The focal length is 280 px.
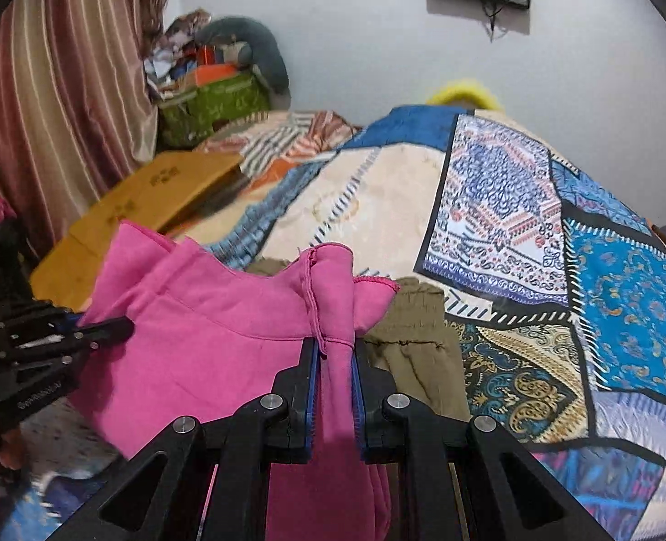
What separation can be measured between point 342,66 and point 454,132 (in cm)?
101.6

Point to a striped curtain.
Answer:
(55, 91)

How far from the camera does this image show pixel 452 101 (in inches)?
37.50

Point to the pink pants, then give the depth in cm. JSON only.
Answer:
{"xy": [210, 342], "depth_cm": 15.6}

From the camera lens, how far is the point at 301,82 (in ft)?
3.887

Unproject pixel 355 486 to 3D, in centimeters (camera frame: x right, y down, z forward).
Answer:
(1.0, 8.7, 8.9)

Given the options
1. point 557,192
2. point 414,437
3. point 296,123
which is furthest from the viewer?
point 296,123

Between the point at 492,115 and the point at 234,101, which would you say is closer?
the point at 492,115

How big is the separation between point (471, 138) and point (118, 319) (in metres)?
0.456

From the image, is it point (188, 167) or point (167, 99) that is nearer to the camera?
point (188, 167)

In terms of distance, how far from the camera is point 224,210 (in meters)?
0.417

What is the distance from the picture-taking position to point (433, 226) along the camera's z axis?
28.0 cm

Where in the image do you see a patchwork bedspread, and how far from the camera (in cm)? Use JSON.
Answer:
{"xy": [497, 214], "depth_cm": 27.4}

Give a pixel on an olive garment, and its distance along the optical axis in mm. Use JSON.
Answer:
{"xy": [410, 342], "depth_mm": 172}

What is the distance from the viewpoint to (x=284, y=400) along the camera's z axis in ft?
0.248

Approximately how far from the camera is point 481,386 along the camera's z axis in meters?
0.157

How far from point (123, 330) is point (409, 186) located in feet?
1.039

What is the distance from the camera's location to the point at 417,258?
261 mm

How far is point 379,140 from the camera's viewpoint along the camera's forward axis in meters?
0.400

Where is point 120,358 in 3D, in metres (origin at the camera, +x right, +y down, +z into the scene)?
(-0.149, 0.061, 0.149)

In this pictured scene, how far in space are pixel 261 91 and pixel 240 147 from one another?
0.867 meters
